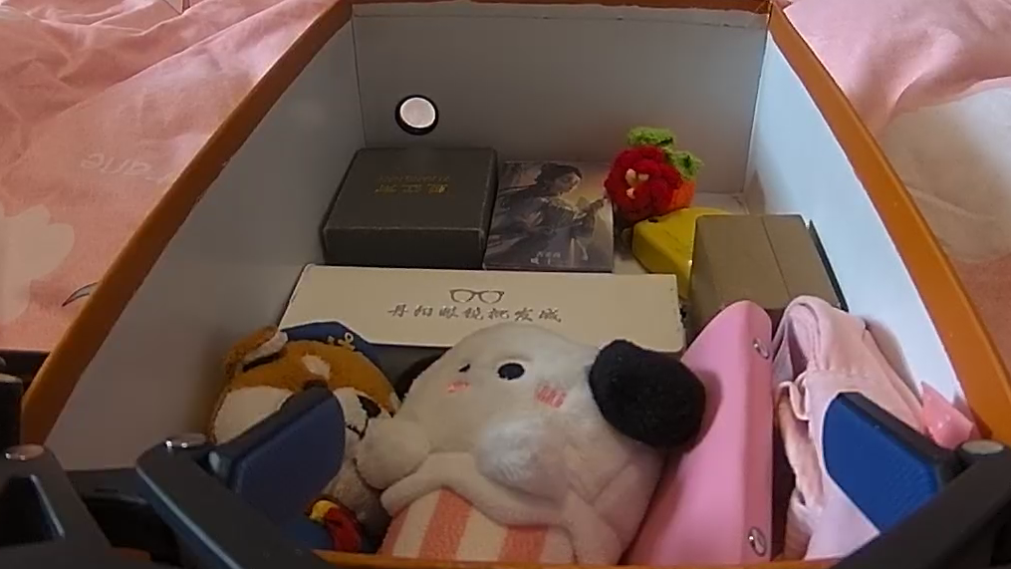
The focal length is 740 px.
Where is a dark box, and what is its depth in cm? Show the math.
Location: (410, 205)
Edge pixels: (331, 205), (493, 208)
Span in pixels = √((493 - 331)² + (208 - 205)²) = 162 px
True span ≈ 7.7 cm
Depth = focal length · true span / span in pixels = 740 · 7.7 / 162 = 35.2 cm
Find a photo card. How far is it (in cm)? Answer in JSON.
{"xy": [550, 215], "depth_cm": 34.6}
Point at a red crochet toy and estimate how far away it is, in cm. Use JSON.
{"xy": [644, 180], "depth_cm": 34.7}
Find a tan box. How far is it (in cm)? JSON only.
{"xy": [749, 260], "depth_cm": 26.9}
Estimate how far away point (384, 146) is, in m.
0.382
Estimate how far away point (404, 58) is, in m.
0.361
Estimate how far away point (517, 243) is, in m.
0.331
